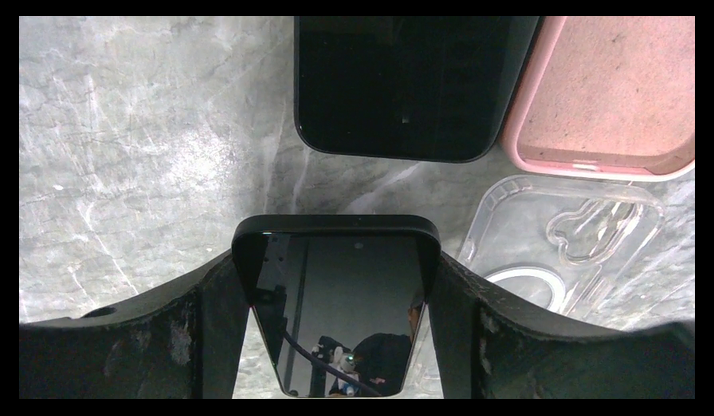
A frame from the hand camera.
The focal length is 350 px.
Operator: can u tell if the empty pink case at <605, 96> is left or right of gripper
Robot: The empty pink case at <605, 96> is positioned to the gripper's right.
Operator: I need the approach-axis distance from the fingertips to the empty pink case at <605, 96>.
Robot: The approach depth from the fingertips to the empty pink case at <605, 96> is about 1.0in.
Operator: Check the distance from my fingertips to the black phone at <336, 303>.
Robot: The distance from the fingertips to the black phone at <336, 303> is 1.0in.
